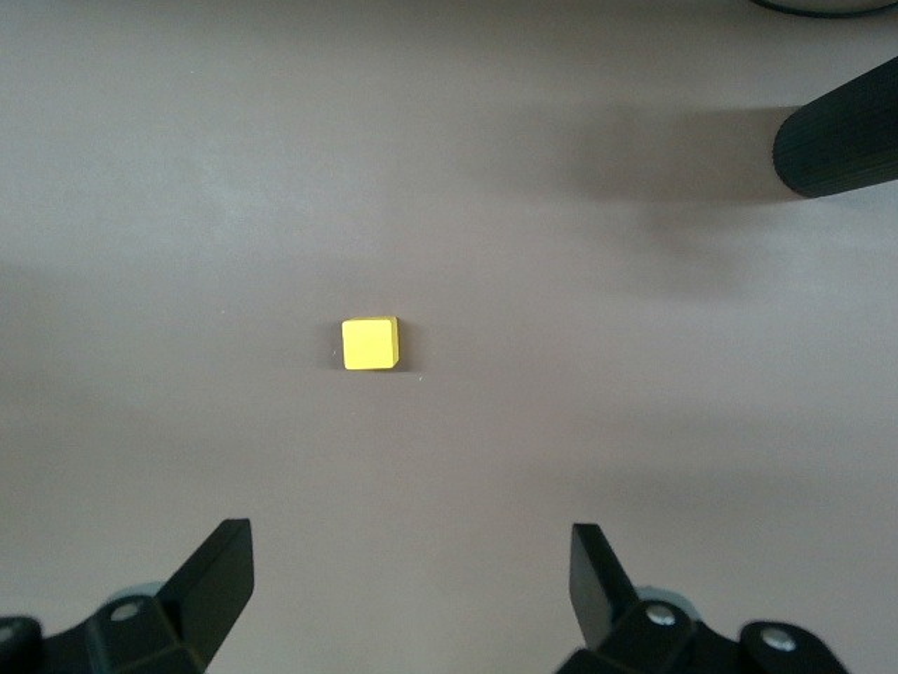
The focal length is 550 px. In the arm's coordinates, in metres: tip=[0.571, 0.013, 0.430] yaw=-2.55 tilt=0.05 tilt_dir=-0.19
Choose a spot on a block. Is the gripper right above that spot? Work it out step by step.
Block: pixel (369, 337)
Going straight down, the gripper lands at: (453, 362)
Offset right in the image ≈ -0.082 m
Offset up in the image ≈ 0.032 m
Image right, in the arm's axes = (cos(yaw), sin(yaw)) = (cos(-2.55), sin(-2.55)) = (-0.830, -0.558)
Image up, in the arm's axes = (-sin(yaw), cos(yaw)) = (0.558, -0.830)
Move = offset right * image right + offset up * image up = -0.082 * (-0.830, -0.558) + 0.032 * (0.558, -0.830) = (0.086, 0.019) m
Goal = tip + move = (0.571, 0.013) + (0.086, 0.019) = (0.657, 0.032) m
Distance to move = sqrt(0.086^2 + 0.019^2) = 0.088 m
Lined up (within 0.02 m)? 0.088 >= 0.02, so no
